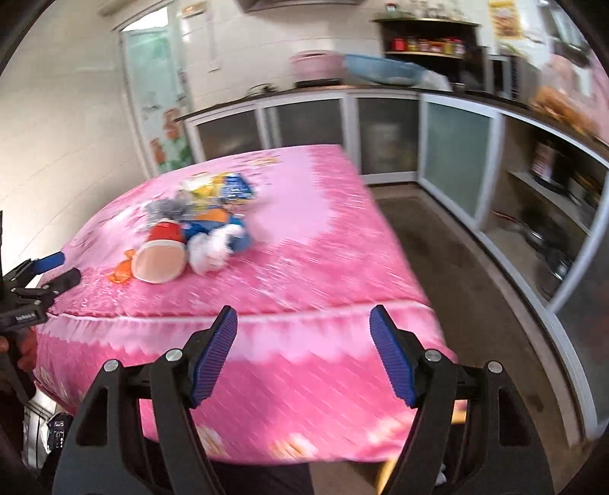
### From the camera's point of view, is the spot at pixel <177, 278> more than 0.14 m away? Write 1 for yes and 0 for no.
1

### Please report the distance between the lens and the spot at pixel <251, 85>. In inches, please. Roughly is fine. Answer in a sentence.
The spot at pixel <251, 85> appears at a camera distance of 56 in.

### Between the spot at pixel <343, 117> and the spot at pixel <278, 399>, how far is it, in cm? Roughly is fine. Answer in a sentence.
The distance separating the spot at pixel <278, 399> and the spot at pixel <343, 117> is roughly 132 cm.

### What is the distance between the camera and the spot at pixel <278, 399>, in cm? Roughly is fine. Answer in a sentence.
Looking through the camera, the spot at pixel <278, 399> is about 16 cm away.

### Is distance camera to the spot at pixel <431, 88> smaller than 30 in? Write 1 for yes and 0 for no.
0

